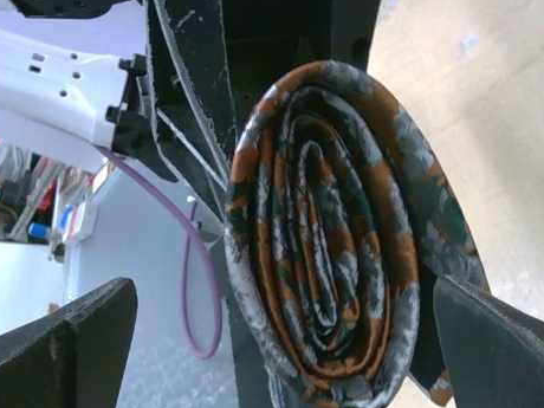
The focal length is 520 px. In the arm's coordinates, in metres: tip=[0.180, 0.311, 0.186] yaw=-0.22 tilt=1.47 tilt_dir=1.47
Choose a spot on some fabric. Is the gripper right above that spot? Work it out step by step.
Fabric: pixel (344, 220)
Where the gripper would land: (284, 284)
Error right in the picture: about 0.005 m
Error up in the picture: about 0.027 m
Picture right, in the arm's axes = (cos(yaw), sin(yaw)) = (cos(-0.22), sin(-0.22)) = (0.976, -0.218)
Picture up, in the arm's axes = (-sin(yaw), cos(yaw)) = (0.218, 0.976)
Move = error right * picture right + error up * picture up = 0.005 * (0.976, -0.218) + 0.027 * (0.218, 0.976) = (0.011, 0.025) m
New position = tip + move = (0.180, 0.311) + (0.011, 0.025) = (0.191, 0.336) m
Distance to move = sqrt(0.011^2 + 0.025^2) = 0.027 m
Lined up (within 0.02 m)? 0.027 >= 0.02, so no
